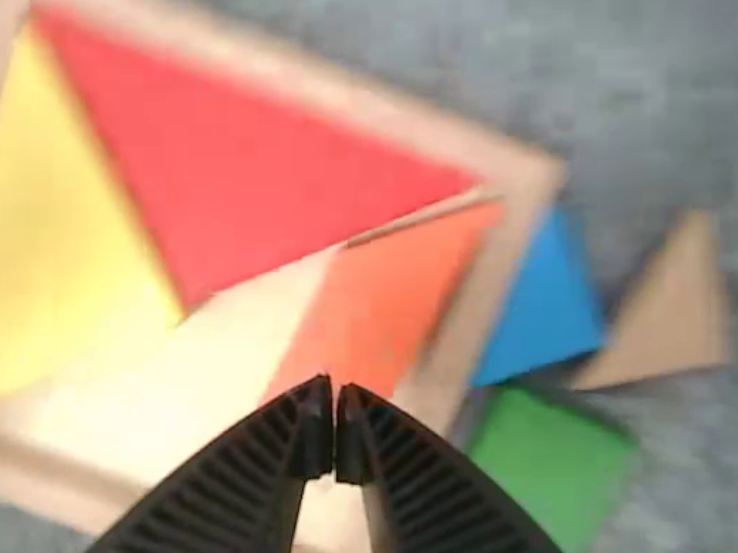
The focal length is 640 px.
### camera to the tan triangle at pixel 669,308 distance pls
141 mm

### The tan triangle at pixel 669,308 from point 393,341, distance?
60 mm

### Let me know the depth of point 345,341.
142 mm

### is point 163,159 closer than 170 mm to the camera
Yes

### Estimate the distance from the camera to point 532,326.
142 mm

### What is the Euclidean distance between point 704,90 and point 708,431?
79 mm

### From the camera, how far is point 708,431?
154 mm

